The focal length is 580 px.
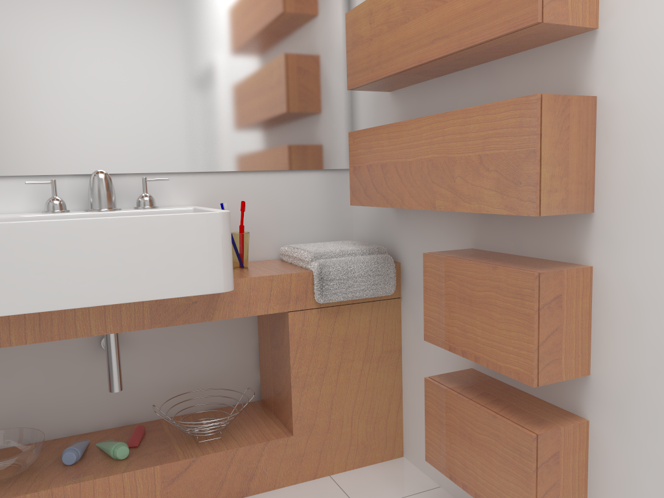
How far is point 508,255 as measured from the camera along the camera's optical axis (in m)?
1.46

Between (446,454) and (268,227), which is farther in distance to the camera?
(268,227)

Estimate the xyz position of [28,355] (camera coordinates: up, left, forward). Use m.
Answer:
(-0.34, 0.98, 1.87)

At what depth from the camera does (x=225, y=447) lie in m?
1.82

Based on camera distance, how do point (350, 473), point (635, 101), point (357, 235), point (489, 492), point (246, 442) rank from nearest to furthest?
point (635, 101) → point (489, 492) → point (246, 442) → point (350, 473) → point (357, 235)

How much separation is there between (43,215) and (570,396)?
1537 millimetres

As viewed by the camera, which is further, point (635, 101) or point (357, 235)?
point (357, 235)

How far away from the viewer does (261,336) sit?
2139mm

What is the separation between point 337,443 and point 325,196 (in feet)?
3.00

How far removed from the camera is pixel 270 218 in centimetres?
216

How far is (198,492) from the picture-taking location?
1774mm

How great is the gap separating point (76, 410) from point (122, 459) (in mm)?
309

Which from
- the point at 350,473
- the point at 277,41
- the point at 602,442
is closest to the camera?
the point at 602,442

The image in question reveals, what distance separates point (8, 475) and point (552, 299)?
1520mm

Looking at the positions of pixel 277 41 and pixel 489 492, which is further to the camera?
pixel 277 41

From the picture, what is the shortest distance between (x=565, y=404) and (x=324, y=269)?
81cm

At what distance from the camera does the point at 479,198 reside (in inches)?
52.2

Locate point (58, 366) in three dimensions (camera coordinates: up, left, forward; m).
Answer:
(-0.39, 0.91, 1.91)

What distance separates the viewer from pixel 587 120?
1.20 metres

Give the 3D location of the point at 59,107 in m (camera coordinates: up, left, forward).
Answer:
(0.45, 0.87, 1.83)

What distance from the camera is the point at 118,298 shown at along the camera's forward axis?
1.44 m

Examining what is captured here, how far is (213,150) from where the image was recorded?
204 cm

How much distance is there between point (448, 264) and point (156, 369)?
3.78 feet
